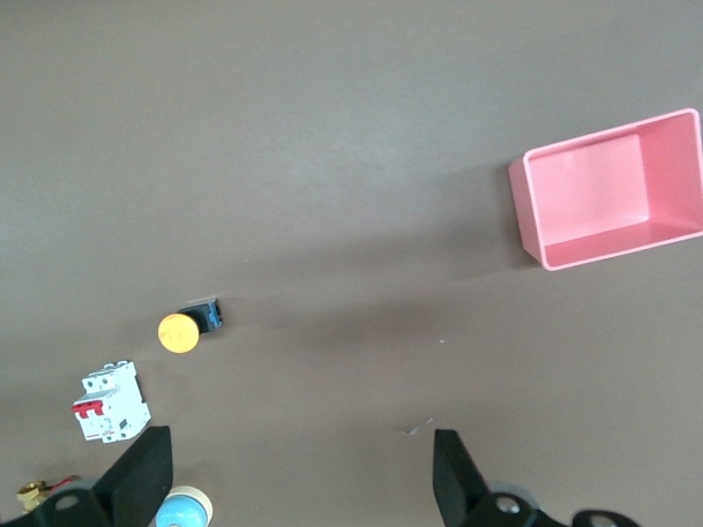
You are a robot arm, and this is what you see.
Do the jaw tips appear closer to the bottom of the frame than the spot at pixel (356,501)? no
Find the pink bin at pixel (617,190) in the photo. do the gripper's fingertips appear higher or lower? lower
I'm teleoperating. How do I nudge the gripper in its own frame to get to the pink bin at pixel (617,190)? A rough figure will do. 12 inches right, 5 inches up and 12 inches forward
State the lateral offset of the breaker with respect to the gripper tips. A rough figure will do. 9 inches left
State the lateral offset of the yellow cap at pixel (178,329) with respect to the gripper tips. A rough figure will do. 5 inches left
